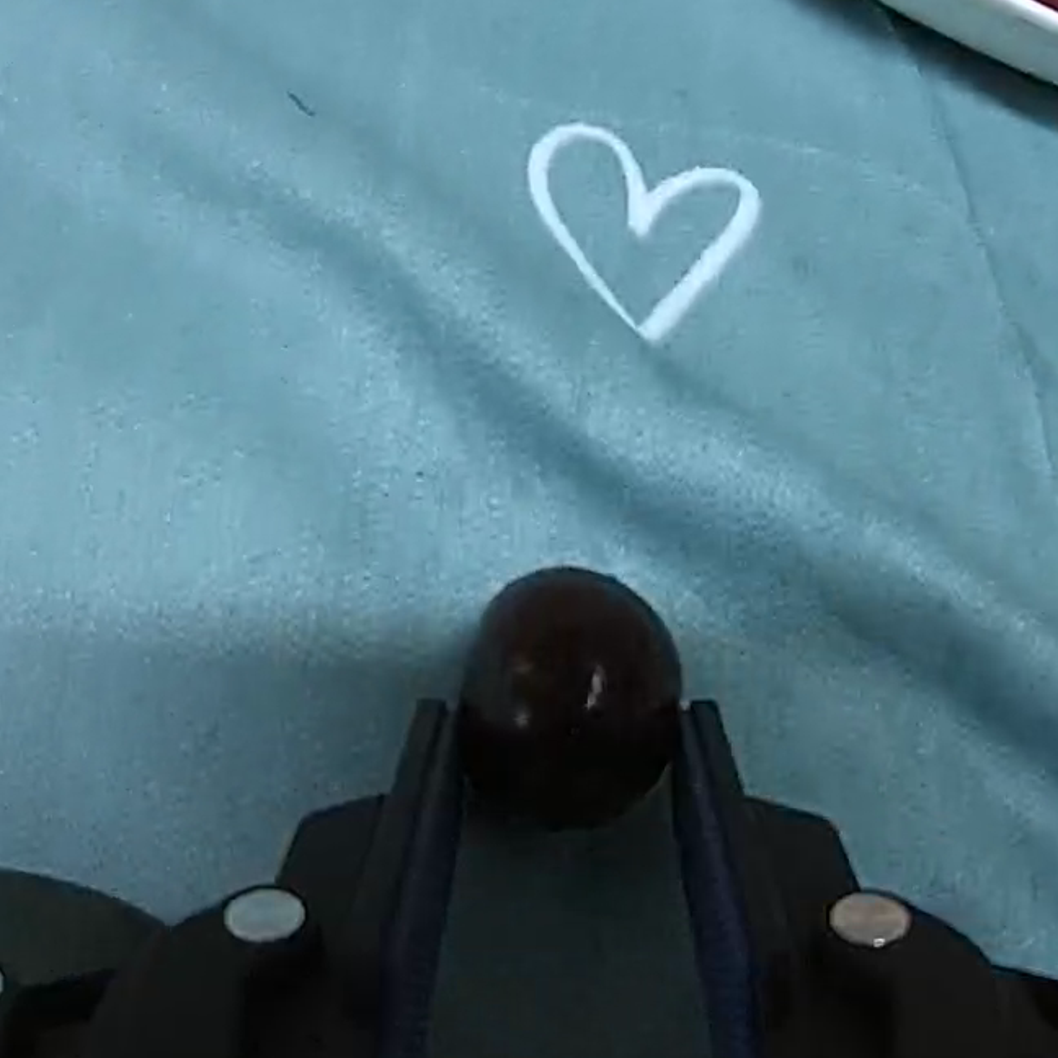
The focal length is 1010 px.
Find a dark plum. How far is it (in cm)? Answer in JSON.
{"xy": [565, 694], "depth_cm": 11.2}
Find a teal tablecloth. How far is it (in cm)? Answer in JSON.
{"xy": [71, 252], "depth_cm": 14.8}
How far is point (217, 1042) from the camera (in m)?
0.059
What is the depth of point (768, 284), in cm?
17.0
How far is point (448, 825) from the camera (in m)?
0.102
